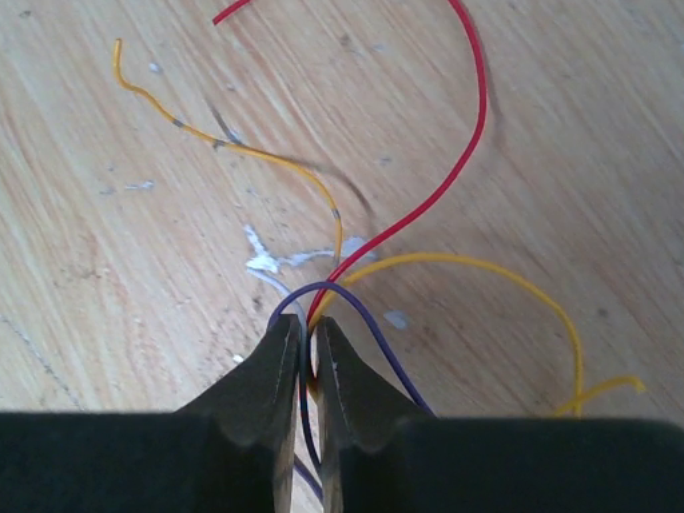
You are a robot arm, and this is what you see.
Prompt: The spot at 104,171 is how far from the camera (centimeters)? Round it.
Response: 17 cm

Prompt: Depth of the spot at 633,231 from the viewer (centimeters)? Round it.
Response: 14 cm

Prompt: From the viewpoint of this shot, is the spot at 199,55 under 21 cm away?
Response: Yes

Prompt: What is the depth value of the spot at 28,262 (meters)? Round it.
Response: 0.18 m

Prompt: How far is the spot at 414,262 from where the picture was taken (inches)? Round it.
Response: 6 in

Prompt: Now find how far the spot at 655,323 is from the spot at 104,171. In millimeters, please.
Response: 173 mm

